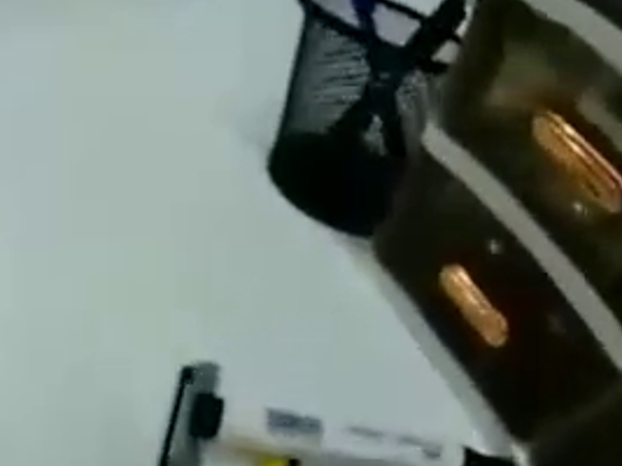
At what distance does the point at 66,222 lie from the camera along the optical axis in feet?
0.630

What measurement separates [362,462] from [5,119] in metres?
0.247

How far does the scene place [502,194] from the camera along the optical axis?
16.4 centimetres

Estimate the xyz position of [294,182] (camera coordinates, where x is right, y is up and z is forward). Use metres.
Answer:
(-0.007, 0.024, 0.241)

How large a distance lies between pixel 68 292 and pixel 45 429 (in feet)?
0.186

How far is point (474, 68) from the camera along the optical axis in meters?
0.160

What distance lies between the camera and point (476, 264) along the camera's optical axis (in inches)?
7.00

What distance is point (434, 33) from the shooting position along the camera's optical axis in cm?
22.4

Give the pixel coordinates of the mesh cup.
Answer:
(355, 101)

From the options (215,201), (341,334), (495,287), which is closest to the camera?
(495,287)

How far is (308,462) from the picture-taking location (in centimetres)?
15.0

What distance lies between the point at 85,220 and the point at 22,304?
0.051 m

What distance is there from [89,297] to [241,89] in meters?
0.196

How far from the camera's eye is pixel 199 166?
24.5 centimetres

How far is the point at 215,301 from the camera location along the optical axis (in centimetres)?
18.7

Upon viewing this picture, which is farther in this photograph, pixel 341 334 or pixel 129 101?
pixel 129 101

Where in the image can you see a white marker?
(359, 446)

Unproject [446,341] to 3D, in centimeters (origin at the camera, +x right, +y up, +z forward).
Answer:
(5.7, -4.0, 19.5)

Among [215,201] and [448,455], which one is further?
[215,201]
